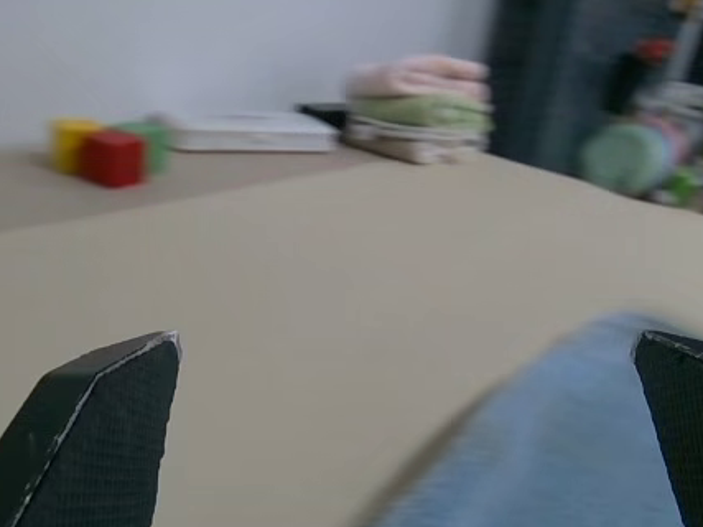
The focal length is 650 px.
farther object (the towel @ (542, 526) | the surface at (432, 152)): The surface at (432, 152)
